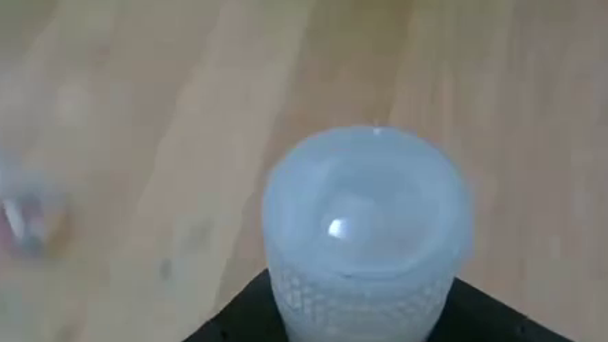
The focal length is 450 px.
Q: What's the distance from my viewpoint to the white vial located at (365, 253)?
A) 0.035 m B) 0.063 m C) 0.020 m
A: B
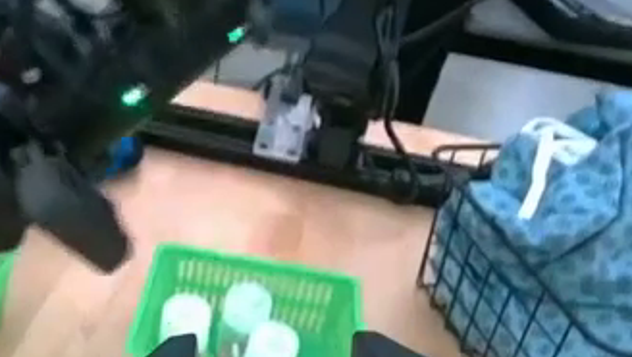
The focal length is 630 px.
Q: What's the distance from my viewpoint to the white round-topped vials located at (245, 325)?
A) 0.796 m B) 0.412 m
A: B
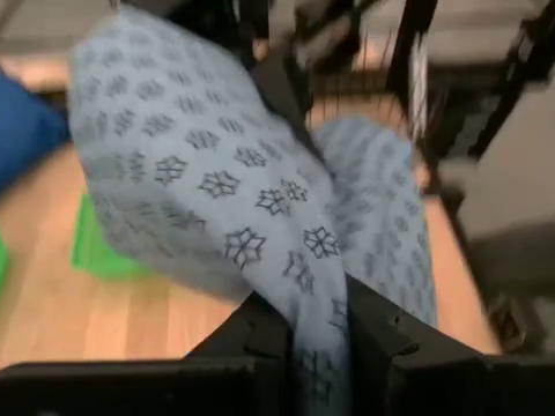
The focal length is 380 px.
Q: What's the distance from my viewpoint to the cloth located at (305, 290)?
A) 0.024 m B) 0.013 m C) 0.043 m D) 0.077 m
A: D
